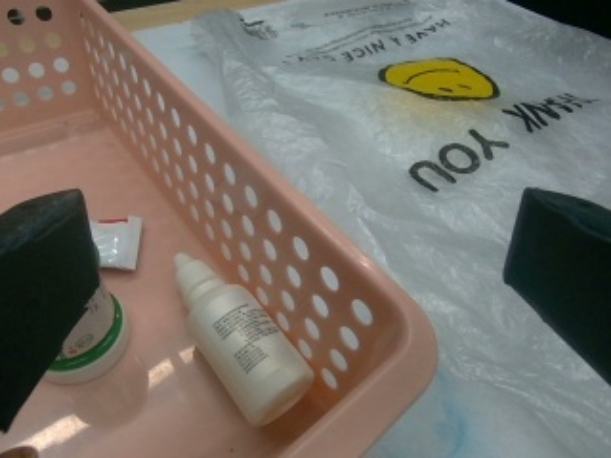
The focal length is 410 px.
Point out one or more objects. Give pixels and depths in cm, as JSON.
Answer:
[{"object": "bottle", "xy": [245, 348], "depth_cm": 15.4}, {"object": "basket wall", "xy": [325, 287], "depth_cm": 14.0}]

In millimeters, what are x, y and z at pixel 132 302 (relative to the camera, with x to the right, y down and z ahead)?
(-83, 35, 192)

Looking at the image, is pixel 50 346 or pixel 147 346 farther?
pixel 147 346

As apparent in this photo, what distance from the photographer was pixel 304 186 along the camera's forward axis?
259mm

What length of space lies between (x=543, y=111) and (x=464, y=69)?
0.253 feet

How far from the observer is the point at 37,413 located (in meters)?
0.155

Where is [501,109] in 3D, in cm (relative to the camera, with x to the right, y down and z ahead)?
(15.9, -9.8, 34.7)

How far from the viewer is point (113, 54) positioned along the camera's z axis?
217mm

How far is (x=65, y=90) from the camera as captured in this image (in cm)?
26.4

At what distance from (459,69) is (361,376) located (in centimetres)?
33.6

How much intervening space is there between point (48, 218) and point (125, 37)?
0.169 meters

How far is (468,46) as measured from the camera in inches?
16.57

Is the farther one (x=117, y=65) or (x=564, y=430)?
(x=117, y=65)

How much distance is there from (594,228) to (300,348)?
12.4cm

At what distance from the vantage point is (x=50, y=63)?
9.79 inches

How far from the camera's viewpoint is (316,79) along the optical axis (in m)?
0.340

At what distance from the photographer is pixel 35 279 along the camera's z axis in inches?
2.45

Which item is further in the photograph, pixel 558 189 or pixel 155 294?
pixel 558 189
